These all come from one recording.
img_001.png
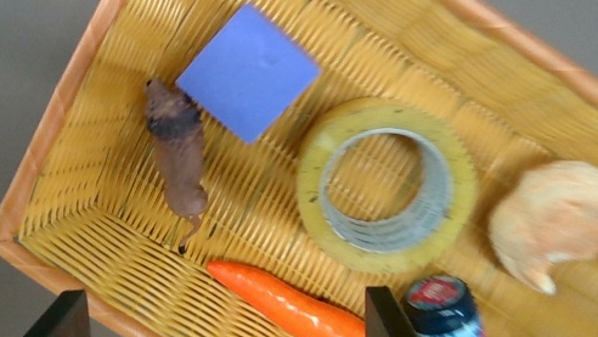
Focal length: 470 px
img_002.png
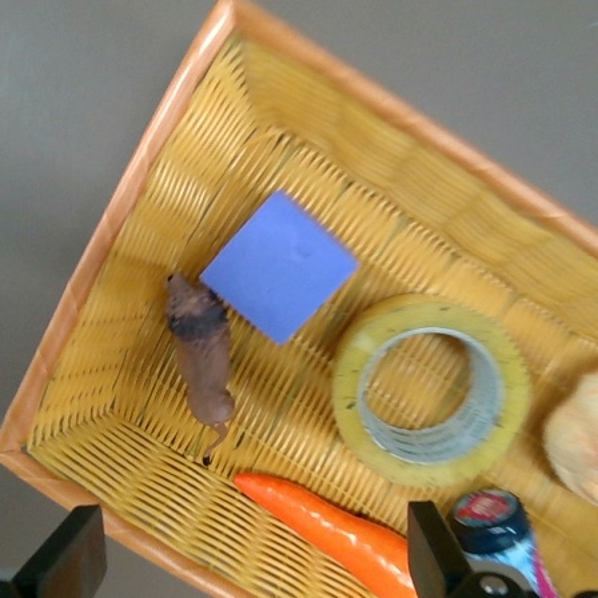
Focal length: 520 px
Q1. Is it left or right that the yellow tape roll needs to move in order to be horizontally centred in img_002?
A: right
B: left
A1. B: left

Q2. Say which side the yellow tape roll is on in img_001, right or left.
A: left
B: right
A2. B: right

